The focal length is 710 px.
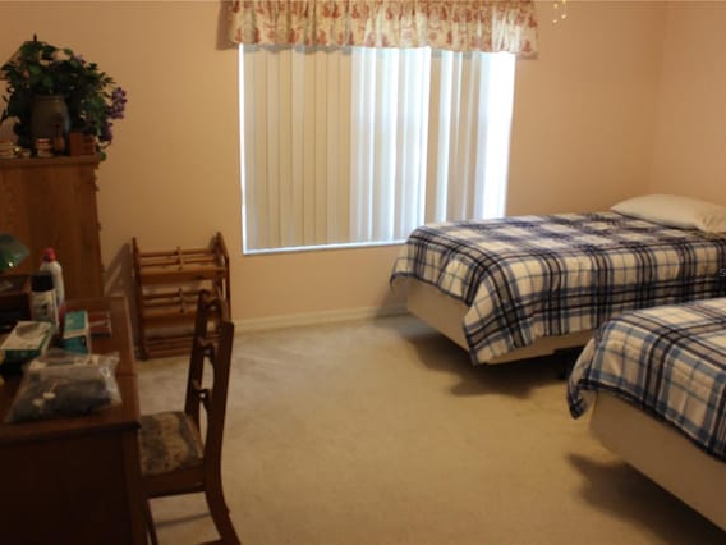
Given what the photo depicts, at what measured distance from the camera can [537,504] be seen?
2588mm

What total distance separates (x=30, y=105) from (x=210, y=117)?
1102mm

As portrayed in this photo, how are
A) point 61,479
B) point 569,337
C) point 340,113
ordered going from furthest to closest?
1. point 340,113
2. point 569,337
3. point 61,479

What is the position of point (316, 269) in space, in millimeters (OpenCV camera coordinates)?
(-290, -20, 4384)

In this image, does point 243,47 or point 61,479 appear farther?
point 243,47

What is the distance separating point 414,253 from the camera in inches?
159

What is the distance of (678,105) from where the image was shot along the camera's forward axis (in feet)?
16.0

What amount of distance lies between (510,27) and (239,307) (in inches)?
94.5

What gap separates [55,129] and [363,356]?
1.94 metres

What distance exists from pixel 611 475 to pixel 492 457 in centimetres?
46

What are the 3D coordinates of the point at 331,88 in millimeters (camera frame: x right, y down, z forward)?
(-184, -1078, 4143)

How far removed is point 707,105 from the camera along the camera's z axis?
15.2 feet

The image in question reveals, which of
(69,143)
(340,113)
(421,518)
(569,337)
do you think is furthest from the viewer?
(340,113)

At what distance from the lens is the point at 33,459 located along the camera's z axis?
1494mm

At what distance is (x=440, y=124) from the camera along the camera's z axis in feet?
14.6

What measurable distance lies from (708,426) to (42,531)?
188cm

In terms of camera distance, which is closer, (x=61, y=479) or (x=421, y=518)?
(x=61, y=479)

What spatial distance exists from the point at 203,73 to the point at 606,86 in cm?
275

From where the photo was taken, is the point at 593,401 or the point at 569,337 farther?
the point at 569,337

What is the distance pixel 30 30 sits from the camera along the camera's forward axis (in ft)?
11.4

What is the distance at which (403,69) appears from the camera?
4.27 metres

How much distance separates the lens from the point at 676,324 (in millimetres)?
2489

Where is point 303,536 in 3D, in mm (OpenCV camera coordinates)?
(-201, 890, 2377)
